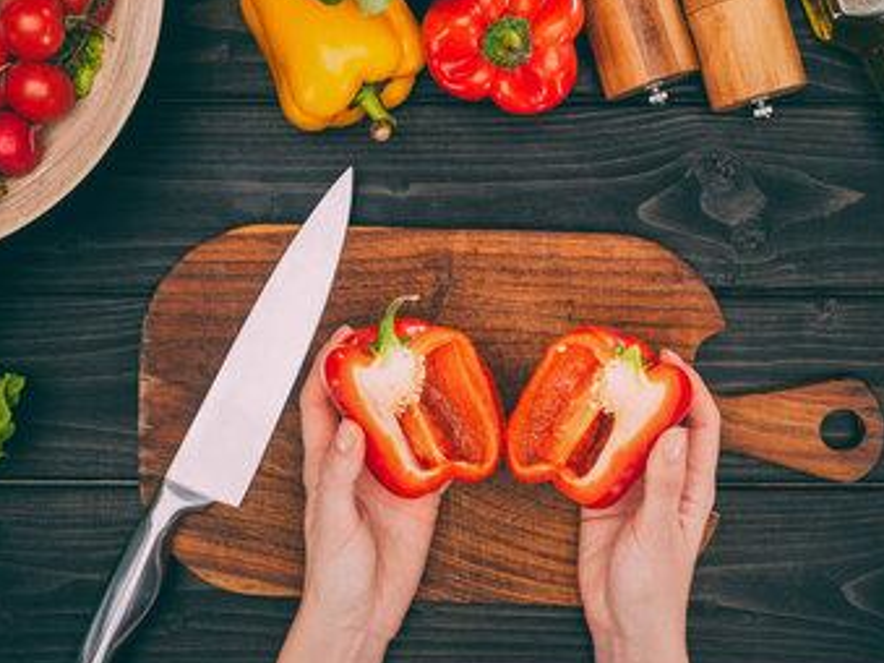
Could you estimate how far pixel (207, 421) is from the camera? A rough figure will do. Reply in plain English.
I'd say 0.66m.

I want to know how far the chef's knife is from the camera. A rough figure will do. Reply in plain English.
It's about 0.66m away.

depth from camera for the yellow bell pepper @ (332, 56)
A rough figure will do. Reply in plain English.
Estimated at 0.63m.

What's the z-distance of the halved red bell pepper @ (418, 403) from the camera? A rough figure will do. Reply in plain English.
Looks like 0.65m.

